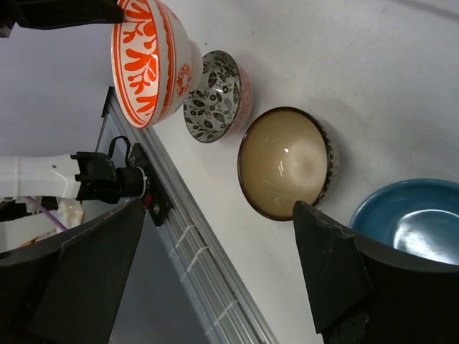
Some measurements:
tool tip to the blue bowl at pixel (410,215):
7.1 inches.
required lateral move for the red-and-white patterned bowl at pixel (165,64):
Left.
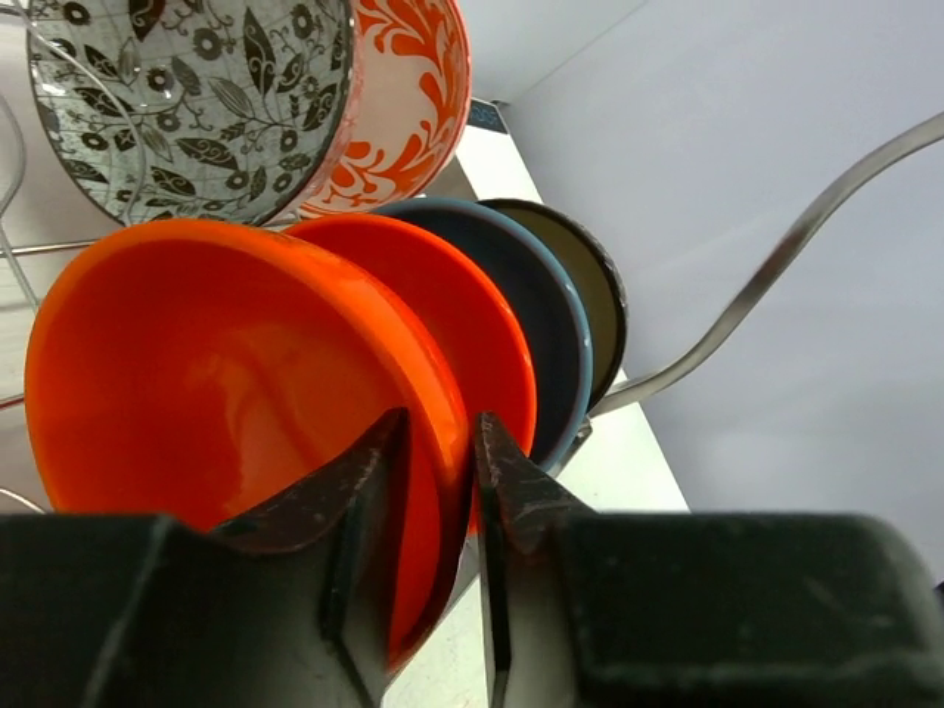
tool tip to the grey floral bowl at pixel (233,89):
6.5 inches.
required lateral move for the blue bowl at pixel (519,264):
Right.
